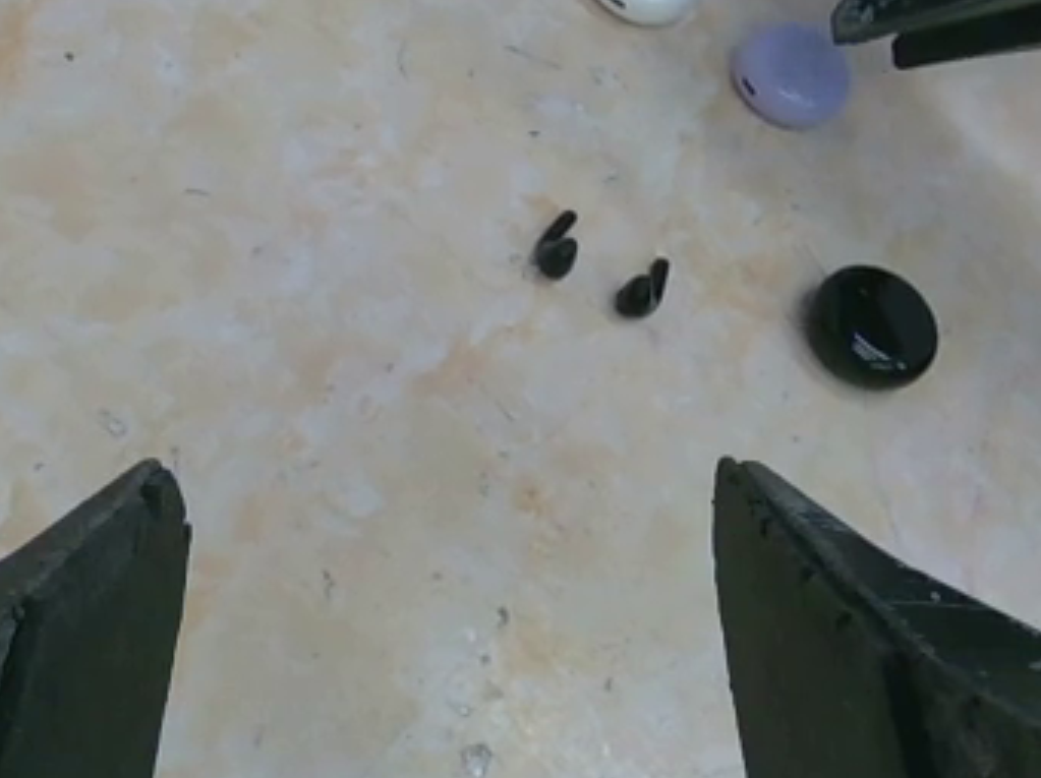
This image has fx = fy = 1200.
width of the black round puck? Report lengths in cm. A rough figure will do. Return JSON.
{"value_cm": 5}

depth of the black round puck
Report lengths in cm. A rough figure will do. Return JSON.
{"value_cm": 43}

